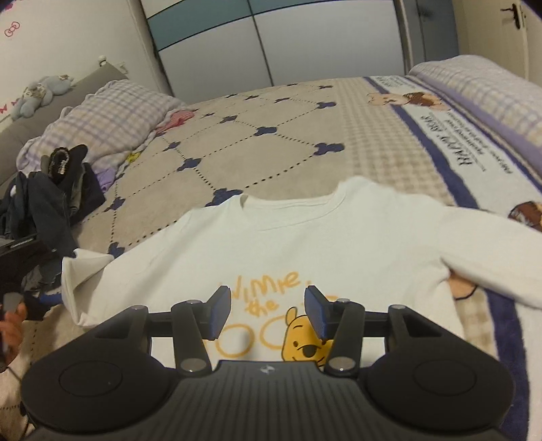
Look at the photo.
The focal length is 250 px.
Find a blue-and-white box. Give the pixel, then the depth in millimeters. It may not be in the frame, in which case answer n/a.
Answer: n/a
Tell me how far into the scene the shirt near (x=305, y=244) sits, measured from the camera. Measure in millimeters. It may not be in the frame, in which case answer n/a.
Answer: 261 millimetres
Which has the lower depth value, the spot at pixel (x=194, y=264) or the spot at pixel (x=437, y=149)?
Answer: The spot at pixel (x=194, y=264)
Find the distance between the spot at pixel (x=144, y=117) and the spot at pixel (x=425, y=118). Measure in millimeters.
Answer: 939 millimetres
